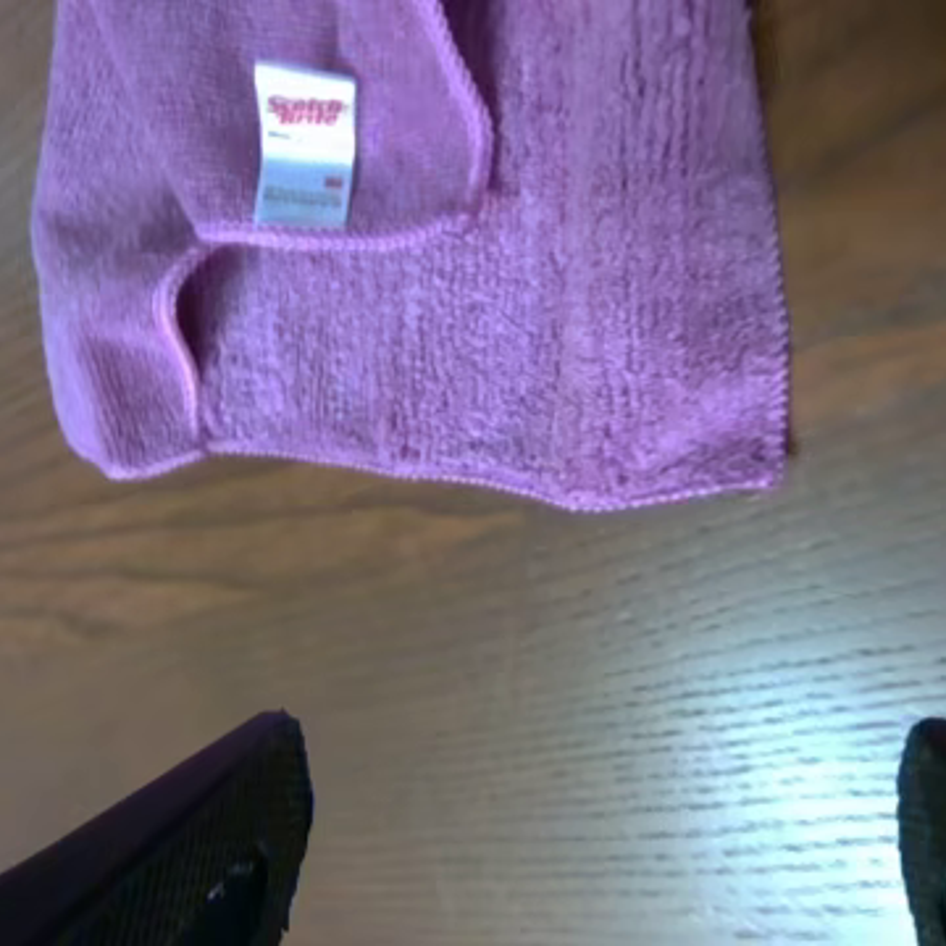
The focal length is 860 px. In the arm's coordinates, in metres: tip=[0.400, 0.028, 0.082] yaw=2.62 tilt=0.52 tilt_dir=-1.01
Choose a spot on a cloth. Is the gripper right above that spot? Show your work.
Cloth: pixel (513, 340)
Spot straight below the gripper: (800, 562)
Error right in the image ≈ -0.068 m
Error up in the image ≈ 0.044 m
Image right, in the arm's axes = (cos(yaw), sin(yaw)) = (cos(2.62), sin(2.62)) = (-0.867, 0.498)
Image up, in the arm's axes = (-sin(yaw), cos(yaw)) = (-0.498, -0.867)
Move = error right × image right + error up × image up = -0.068 × (-0.867, 0.498) + 0.044 × (-0.498, -0.867) = (0.037, -0.072) m
New position = tip + move = (0.400, 0.028) + (0.037, -0.072) = (0.437, -0.044) m
Distance to move = √(0.037² + (-0.072)²) = 0.081 m
Lined up (within 0.02 m)? 0.081 ≥ 0.02, so no
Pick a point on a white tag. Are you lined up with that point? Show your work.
White tag: pixel (308, 145)
Spot straight below the gripper: (800, 562)
Error right in the image ≈ -0.109 m
Error up in the image ≈ 0.087 m
Image right, in the arm's axes = (cos(yaw), sin(yaw)) = (cos(2.62), sin(2.62)) = (-0.867, 0.498)
Image up, in the arm's axes = (-sin(yaw), cos(yaw)) = (-0.498, -0.867)
Move = error right × image right + error up × image up = -0.109 × (-0.867, 0.498) + 0.087 × (-0.498, -0.867) = (0.051, -0.130) m
New position = tip + move = (0.400, 0.028) + (0.051, -0.130) = (0.451, -0.102) m
Distance to move = √(0.051² + (-0.130)²) = 0.140 m
Lined up (within 0.02 m)? 0.140 ≥ 0.02, so no
